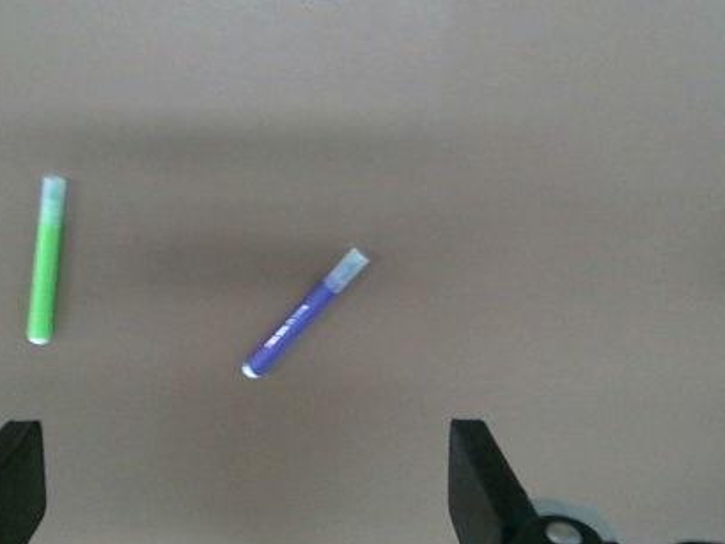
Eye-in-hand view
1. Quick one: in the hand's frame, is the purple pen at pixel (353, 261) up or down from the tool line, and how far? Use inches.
1.5 in down
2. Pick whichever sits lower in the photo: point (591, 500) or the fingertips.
point (591, 500)
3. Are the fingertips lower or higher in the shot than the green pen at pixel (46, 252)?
lower
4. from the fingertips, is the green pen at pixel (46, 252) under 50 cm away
yep
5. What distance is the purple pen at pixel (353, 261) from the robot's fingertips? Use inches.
14.9 in
